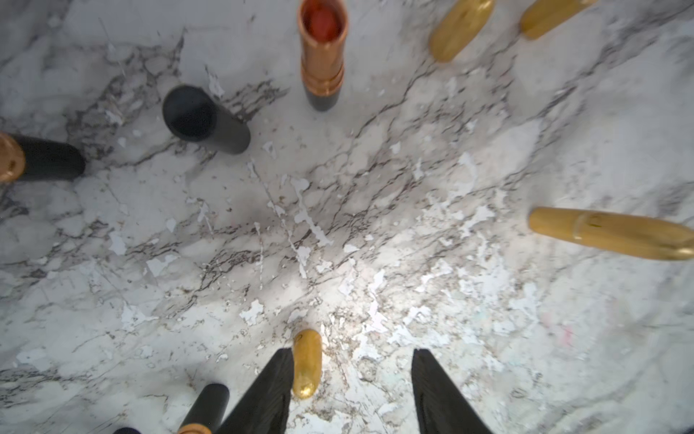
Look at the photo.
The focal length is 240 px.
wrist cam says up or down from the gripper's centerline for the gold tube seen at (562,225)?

Up

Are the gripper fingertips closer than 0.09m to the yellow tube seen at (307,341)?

Yes

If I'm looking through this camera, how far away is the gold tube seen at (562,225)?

0.144m

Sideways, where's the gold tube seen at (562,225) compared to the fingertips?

0.126m to the right

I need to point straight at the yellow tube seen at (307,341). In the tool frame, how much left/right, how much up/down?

0.026m to the left / 0.041m down

